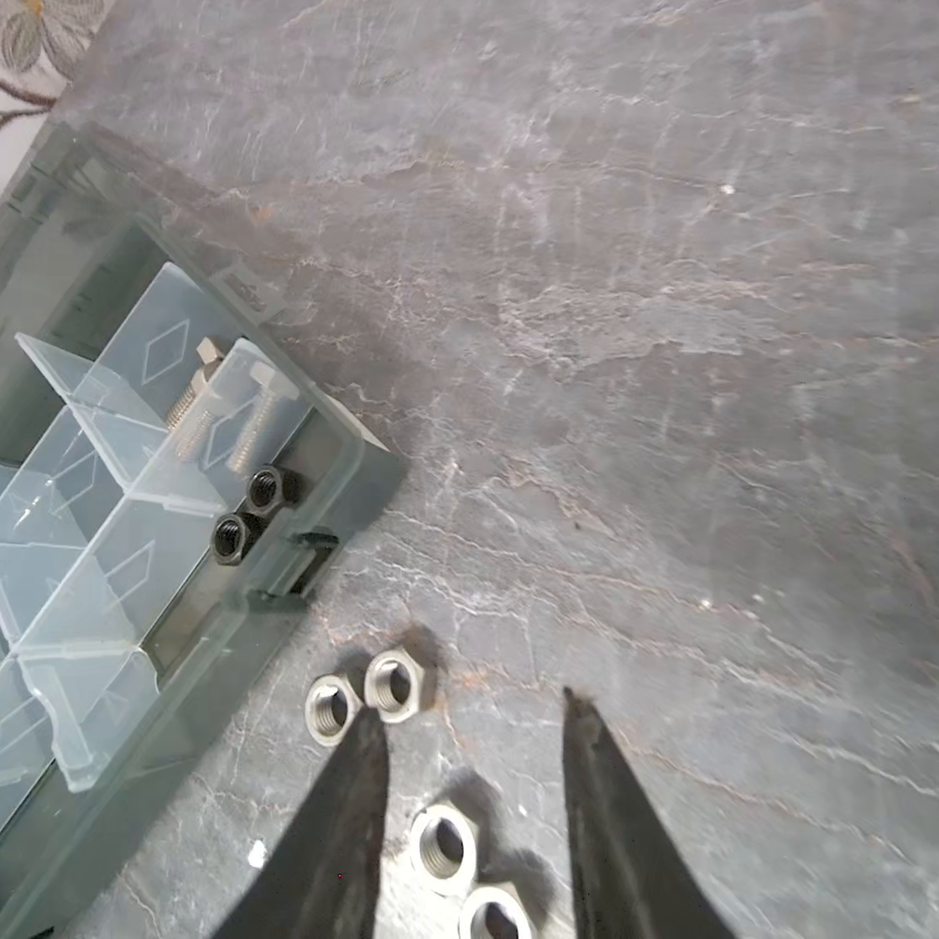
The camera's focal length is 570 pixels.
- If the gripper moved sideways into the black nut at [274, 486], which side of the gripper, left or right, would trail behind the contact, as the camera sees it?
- Right.
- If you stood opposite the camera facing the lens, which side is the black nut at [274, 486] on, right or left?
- Right.
